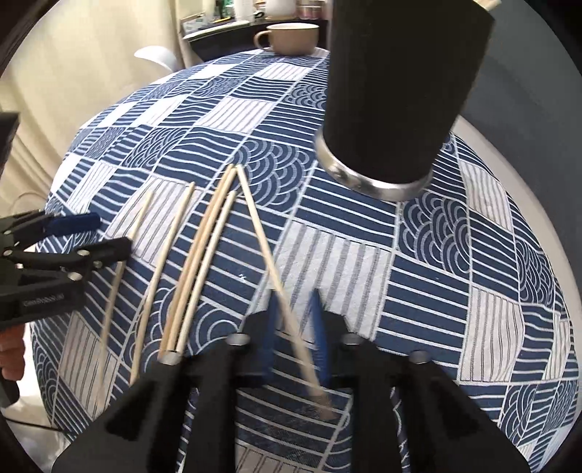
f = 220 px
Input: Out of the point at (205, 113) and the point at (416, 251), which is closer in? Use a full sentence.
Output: Between the point at (205, 113) and the point at (416, 251), the one more in the foreground is the point at (416, 251).
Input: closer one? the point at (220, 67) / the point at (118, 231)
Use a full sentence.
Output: Of the point at (118, 231) and the point at (220, 67), the one nearer the lens is the point at (118, 231).
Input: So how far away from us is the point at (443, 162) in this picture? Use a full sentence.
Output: From where the picture was taken, the point at (443, 162) is about 18.5 centimetres away.
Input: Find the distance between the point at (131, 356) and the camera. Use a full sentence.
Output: The point at (131, 356) lies at roughly 11.0 centimetres from the camera.
